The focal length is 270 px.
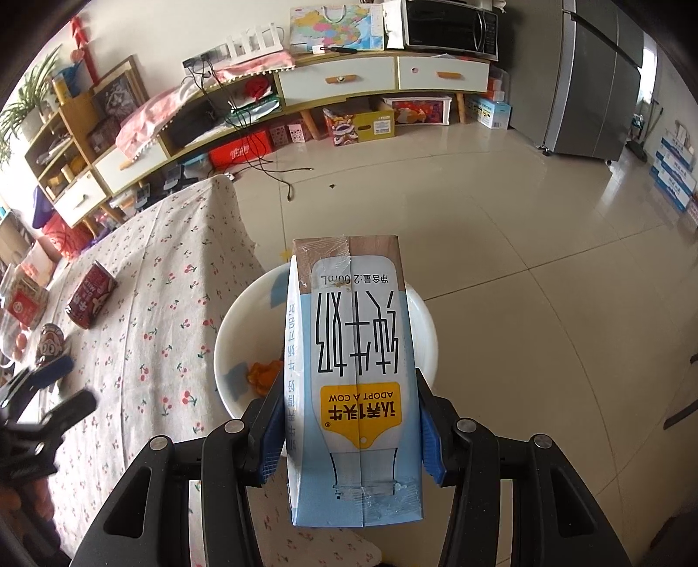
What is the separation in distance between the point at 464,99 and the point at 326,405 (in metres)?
1.616

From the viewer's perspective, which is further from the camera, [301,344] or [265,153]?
[265,153]

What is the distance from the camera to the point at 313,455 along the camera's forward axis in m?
0.081

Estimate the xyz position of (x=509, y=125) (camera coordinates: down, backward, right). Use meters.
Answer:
(-1.007, -1.041, 0.880)

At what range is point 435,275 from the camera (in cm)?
60.8

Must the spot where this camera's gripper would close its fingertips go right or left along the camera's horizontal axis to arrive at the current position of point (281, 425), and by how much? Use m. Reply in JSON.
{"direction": "left", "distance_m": 0.026}

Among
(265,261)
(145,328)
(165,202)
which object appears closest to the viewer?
(145,328)

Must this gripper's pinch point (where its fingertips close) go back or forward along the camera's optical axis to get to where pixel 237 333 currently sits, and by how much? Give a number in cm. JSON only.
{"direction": "forward", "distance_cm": 10.3}

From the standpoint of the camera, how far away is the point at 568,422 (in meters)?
0.389

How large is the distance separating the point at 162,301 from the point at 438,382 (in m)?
0.472

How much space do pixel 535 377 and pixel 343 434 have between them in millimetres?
549

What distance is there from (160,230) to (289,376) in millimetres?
365

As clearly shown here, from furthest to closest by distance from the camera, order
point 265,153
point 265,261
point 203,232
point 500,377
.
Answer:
point 265,153, point 265,261, point 500,377, point 203,232

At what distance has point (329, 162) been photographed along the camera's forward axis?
3.013 feet

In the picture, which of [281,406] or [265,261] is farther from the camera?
[265,261]

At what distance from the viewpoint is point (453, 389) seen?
474 mm

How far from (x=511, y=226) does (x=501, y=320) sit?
0.332m

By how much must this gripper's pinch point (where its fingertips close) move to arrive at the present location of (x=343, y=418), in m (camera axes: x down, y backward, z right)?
(0.001, 0.043, -0.003)

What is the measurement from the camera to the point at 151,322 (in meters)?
0.231

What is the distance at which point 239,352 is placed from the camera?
0.231 m

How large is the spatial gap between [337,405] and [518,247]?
2.432 feet

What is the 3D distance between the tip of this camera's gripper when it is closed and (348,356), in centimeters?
4.0

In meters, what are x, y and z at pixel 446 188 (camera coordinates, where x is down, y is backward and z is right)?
(-0.385, -0.774, 0.312)

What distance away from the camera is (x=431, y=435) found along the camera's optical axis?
77mm

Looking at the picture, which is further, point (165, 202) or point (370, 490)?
point (165, 202)

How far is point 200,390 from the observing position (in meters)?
0.192

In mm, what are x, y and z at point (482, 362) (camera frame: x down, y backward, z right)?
(112, -491, 267)
